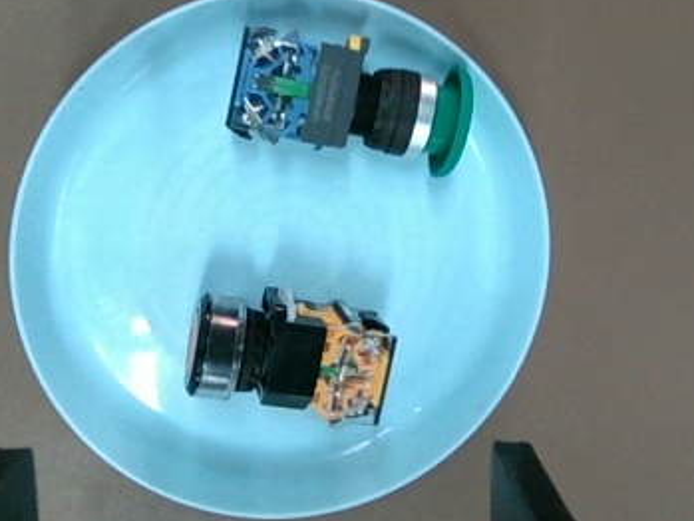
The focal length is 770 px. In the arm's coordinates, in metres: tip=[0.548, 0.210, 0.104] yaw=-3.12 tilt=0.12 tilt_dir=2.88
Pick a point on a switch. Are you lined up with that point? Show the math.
Switch: pixel (295, 356)
Where the gripper would land: (253, 328)
Offset right in the image ≈ 0.013 m
Offset up in the image ≈ -0.009 m
Image right, in the arm's axes = (cos(yaw), sin(yaw)) = (cos(-3.12), sin(-3.12)) = (-1.000, -0.022)
Image up, in the arm's axes = (-sin(yaw), cos(yaw)) = (0.022, -1.000)
Move = offset right * image right + offset up * image up = 0.013 * (-1.000, -0.022) + (-0.009) * (0.022, -1.000) = (-0.013, 0.009) m
Goal = tip + move = (0.548, 0.210) + (-0.013, 0.009) = (0.535, 0.219) m
Length of the move = sqrt((-0.013)^2 + 0.009^2) = 0.016 m
Lined up (within 0.02 m)? 0.016 < 0.02, so yes
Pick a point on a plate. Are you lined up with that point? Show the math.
Plate: pixel (92, 243)
Where the gripper would land: (253, 328)
Offset right in the image ≈ -0.054 m
Offset up in the image ≈ 0.025 m
Image right, in the arm's axes = (cos(yaw), sin(yaw)) = (cos(-3.12), sin(-3.12)) = (-1.000, -0.022)
Image up, in the arm's axes = (-sin(yaw), cos(yaw)) = (0.022, -1.000)
Move = offset right * image right + offset up * image up = -0.054 * (-1.000, -0.022) + 0.025 * (0.022, -1.000) = (0.055, -0.024) m
Goal = tip + move = (0.548, 0.210) + (0.055, -0.024) = (0.603, 0.186) m
Length of the move = sqrt(0.055^2 + (-0.024)^2) = 0.060 m
Lined up (within 0.02 m)? 0.060 >= 0.02, so no
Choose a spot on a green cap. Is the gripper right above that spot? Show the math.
Green cap: pixel (452, 122)
Where the gripper would land: (253, 328)
Offset right in the image ≈ 0.067 m
Offset up in the image ≈ 0.066 m
Image right, in the arm's axes = (cos(yaw), sin(yaw)) = (cos(-3.12), sin(-3.12)) = (-1.000, -0.022)
Image up, in the arm's axes = (-sin(yaw), cos(yaw)) = (0.022, -1.000)
Move = offset right * image right + offset up * image up = 0.067 * (-1.000, -0.022) + 0.066 * (0.022, -1.000) = (-0.066, -0.067) m
Goal = tip + move = (0.548, 0.210) + (-0.066, -0.067) = (0.482, 0.143) m
Length of the move = sqrt((-0.066)^2 + (-0.067)^2) = 0.094 m
Lined up (within 0.02 m)? 0.094 >= 0.02, so no
